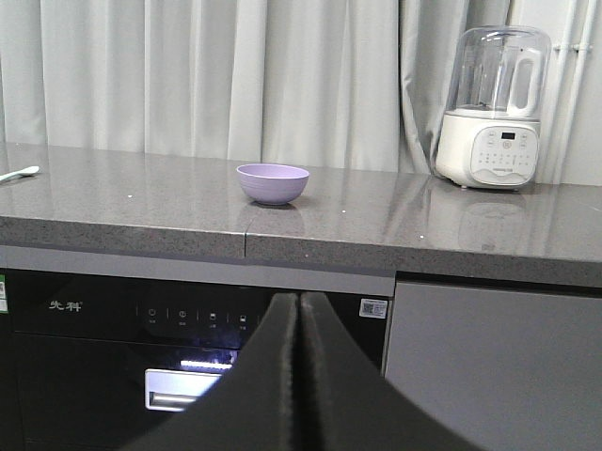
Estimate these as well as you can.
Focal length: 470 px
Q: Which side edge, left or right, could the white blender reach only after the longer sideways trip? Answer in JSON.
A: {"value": "left"}
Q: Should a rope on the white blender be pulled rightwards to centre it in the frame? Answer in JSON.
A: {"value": "no"}
